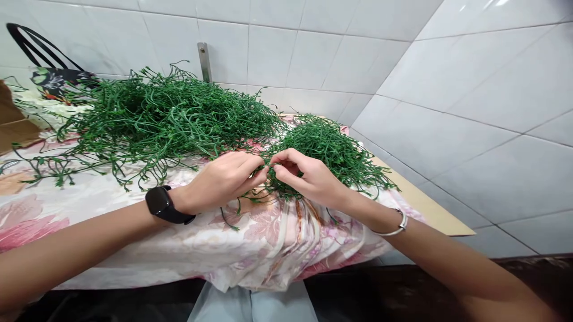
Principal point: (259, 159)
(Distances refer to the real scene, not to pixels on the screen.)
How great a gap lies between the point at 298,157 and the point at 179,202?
0.504 ft

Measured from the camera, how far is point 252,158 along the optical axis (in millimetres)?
163

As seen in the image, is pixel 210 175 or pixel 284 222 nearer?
pixel 210 175

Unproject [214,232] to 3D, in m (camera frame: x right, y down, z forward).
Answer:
(-0.058, 0.125, 0.181)

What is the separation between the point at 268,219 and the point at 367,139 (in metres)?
0.67

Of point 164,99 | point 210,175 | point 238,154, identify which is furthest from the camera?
point 164,99

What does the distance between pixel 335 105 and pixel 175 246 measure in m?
0.78

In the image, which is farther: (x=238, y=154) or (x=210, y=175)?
(x=238, y=154)

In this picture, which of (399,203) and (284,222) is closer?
(284,222)

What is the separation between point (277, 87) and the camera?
1.818 ft

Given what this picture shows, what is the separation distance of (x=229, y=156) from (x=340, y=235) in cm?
20.1

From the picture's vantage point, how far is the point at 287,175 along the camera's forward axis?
16.9cm

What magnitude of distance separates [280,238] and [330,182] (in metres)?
0.11

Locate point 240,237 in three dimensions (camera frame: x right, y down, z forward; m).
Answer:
(-0.025, 0.132, 0.178)

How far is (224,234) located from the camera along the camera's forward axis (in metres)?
0.18

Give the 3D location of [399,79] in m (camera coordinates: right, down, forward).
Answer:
(0.504, -0.379, 0.511)

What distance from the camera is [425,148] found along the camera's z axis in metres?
0.44

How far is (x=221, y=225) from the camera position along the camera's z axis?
18.8cm

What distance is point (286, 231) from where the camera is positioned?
0.607 feet

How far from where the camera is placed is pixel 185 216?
159 mm

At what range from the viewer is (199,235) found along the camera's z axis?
177 millimetres

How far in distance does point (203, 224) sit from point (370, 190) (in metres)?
0.29

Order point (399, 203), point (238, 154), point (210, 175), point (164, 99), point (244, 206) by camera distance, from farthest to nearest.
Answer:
point (164, 99) > point (399, 203) > point (244, 206) > point (238, 154) > point (210, 175)
